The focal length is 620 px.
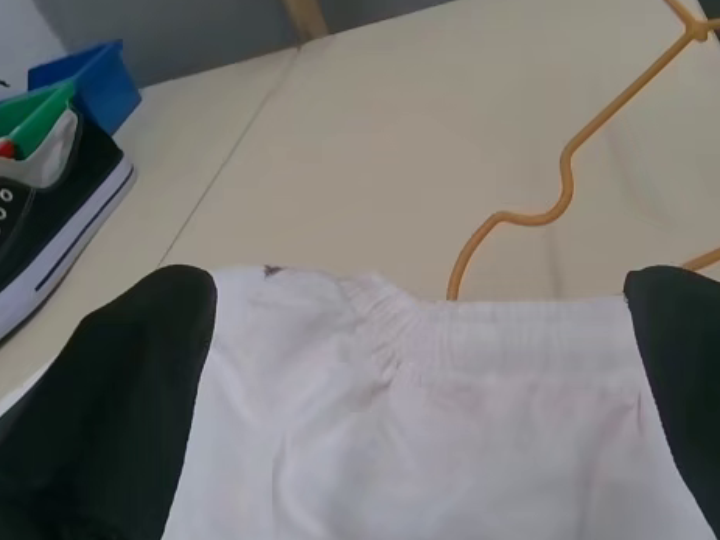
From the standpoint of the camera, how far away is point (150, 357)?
77mm

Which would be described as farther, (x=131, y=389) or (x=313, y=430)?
(x=313, y=430)

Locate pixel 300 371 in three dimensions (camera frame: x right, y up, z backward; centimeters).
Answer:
(-2.6, -4.4, -27.4)

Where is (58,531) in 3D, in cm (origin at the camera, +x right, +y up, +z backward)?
(-3.0, -2.6, -6.2)

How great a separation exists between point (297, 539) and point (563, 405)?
10.3 centimetres

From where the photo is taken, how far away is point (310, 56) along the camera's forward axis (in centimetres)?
66.8

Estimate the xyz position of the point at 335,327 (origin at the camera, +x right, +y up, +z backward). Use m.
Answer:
(-0.012, -0.026, -0.287)

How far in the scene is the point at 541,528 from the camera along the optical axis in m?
0.188

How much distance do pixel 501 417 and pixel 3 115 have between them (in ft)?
2.218

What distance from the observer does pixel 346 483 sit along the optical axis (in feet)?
0.734

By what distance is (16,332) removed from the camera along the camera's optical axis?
0.442m

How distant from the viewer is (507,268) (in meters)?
0.305

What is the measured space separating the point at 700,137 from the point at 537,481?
234mm

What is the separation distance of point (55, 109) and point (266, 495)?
0.532 meters

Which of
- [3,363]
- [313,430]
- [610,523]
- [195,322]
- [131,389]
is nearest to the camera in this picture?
[131,389]

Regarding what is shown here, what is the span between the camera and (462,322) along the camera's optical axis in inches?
10.58

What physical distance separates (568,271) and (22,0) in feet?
2.873

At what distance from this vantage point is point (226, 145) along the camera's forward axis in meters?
0.568

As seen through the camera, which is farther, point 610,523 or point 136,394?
point 610,523

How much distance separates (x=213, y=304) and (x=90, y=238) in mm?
458

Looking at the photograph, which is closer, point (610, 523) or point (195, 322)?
point (195, 322)

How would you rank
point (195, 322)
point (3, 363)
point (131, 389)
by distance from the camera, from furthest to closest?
point (3, 363)
point (195, 322)
point (131, 389)

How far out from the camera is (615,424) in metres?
0.206
